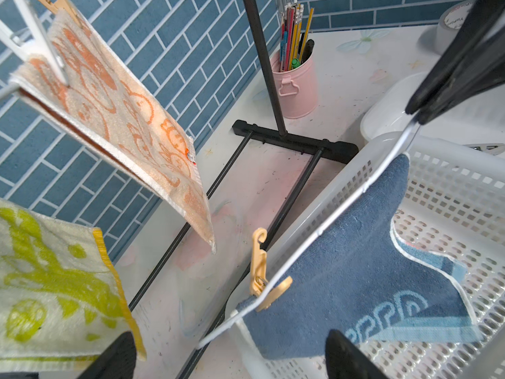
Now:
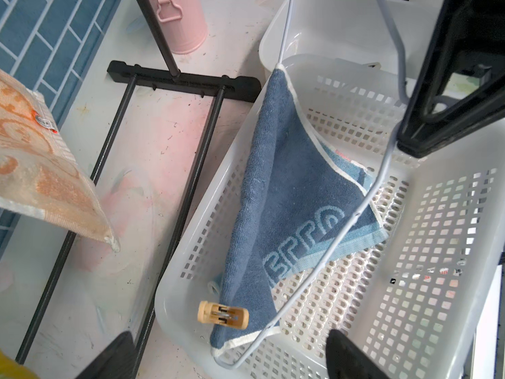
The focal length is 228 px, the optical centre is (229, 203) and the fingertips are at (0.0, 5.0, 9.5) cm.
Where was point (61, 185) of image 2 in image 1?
[194, 200]
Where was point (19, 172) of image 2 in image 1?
[179, 187]
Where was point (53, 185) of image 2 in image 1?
[191, 198]
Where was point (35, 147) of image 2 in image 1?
[184, 172]
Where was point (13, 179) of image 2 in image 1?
[176, 190]
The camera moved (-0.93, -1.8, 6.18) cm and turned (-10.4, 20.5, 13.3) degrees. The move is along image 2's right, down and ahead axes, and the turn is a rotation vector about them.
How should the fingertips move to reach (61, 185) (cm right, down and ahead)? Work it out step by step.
In image 1: (194, 200)
Lens distortion: small
With the camera's turn undone = (194, 200) rotated by (10.4, -20.5, -13.3) degrees = (96, 175)
Shift in x = 96 − 61 = 35 px
Pixels from centre = 96 − 229 = -133 px
Depth = (focal length × move right − pixels from centre × move ahead) ÷ shift = (228 × (-0.93) − (-133) × 6.18) ÷ 35 = (-212.04 − (-821.94)) ÷ 35 = 609.9 ÷ 35 = 17.4 cm
Right of the camera = (x − centre x) × depth ÷ focal length = (61 − 229) × 17.4 ÷ 228 = -12.8 cm
Down from the camera = (y − centre y) × depth ÷ focal length = (185 − 203) × 17.4 ÷ 228 = -1.4 cm
From the fingertips = (right, down, depth) − fingertips = (-12.8, -1.4, 17.4) − (0.0, 5.0, 9.5) = (-12.8, -6.4, 7.9) cm
If I closed now, would that point be between the fingertips? no
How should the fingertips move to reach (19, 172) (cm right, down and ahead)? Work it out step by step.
In image 1: (179, 187)
Lens distortion: small
With the camera's turn undone = (179, 187) rotated by (10.4, -20.5, -13.3) degrees = (71, 163)
Shift in x = 71 − 19 = 52 px
Pixels from centre = 71 − 229 = -158 px
Depth = (focal length × move right − pixels from centre × move ahead) ÷ shift = (228 × (-0.93) − (-158) × 6.18) ÷ 52 = (-212.04 − (-976.44)) ÷ 52 = 764.4 ÷ 52 = 14.7 cm
Right of the camera = (x − centre x) × depth ÷ focal length = (19 − 229) × 14.7 ÷ 228 = -13.5 cm
Down from the camera = (y − centre y) × depth ÷ focal length = (172 − 203) × 14.7 ÷ 228 = -2.0 cm
From the fingertips = (right, down, depth) − fingertips = (-13.5, -2.0, 14.7) − (0.0, 5.0, 9.5) = (-13.5, -7.0, 5.2) cm
If I closed now, would that point be between the fingertips? no
